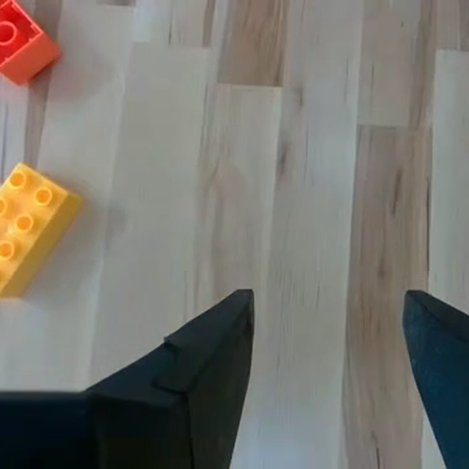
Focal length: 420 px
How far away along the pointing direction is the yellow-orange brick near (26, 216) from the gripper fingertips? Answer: Around 0.106 m to go.
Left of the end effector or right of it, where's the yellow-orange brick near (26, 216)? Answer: Left, judging by the image.
